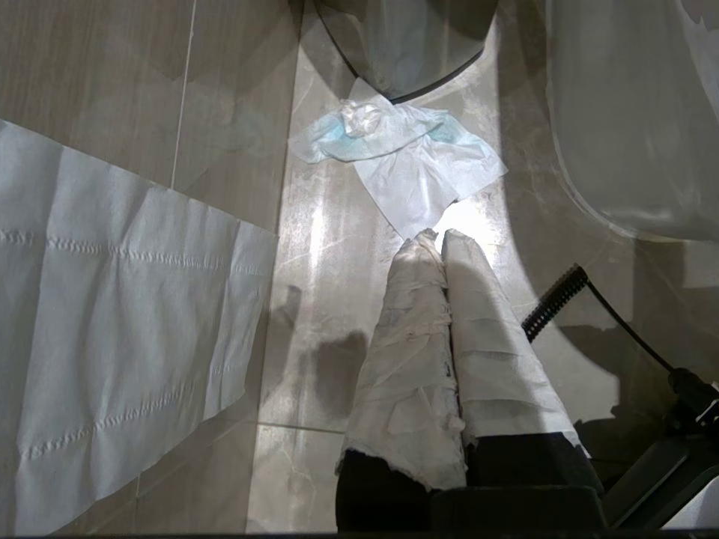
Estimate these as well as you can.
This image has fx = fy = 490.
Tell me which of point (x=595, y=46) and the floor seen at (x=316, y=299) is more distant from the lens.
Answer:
floor seen at (x=316, y=299)
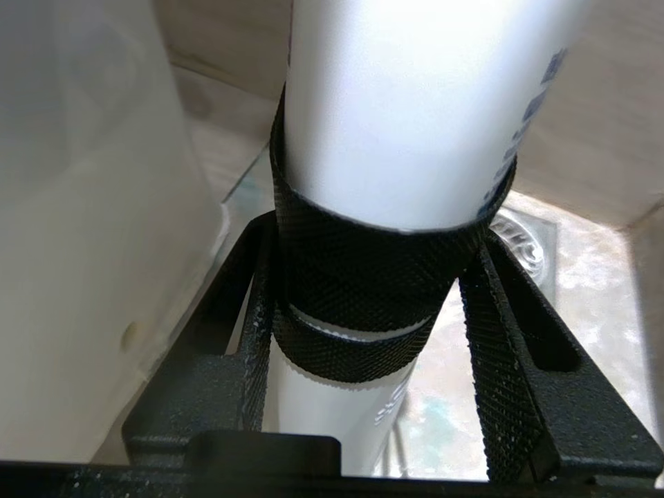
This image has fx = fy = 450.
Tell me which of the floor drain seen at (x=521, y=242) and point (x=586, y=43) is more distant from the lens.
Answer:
floor drain seen at (x=521, y=242)
